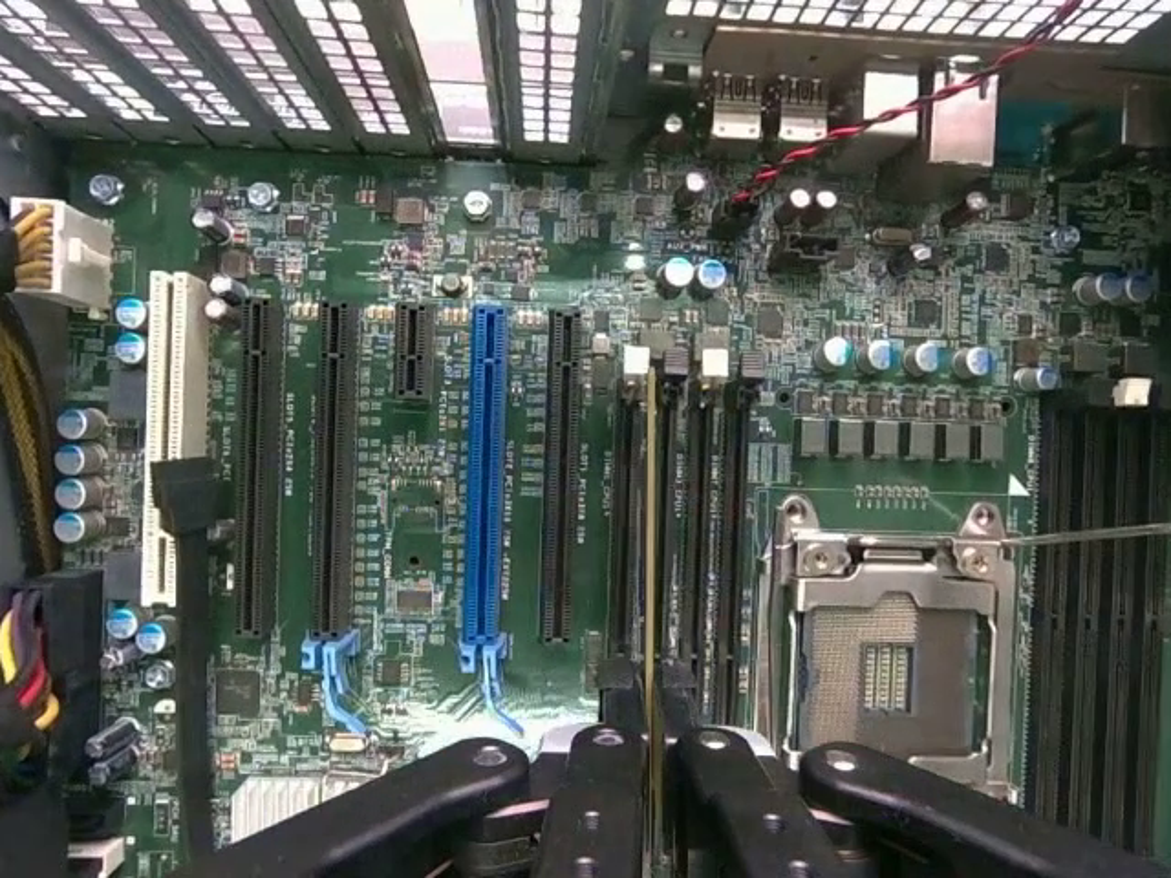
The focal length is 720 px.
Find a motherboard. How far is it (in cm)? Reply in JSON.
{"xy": [535, 425], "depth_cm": 20.2}
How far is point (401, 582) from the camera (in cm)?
20.1
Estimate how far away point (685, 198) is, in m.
0.197
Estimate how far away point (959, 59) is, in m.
0.176
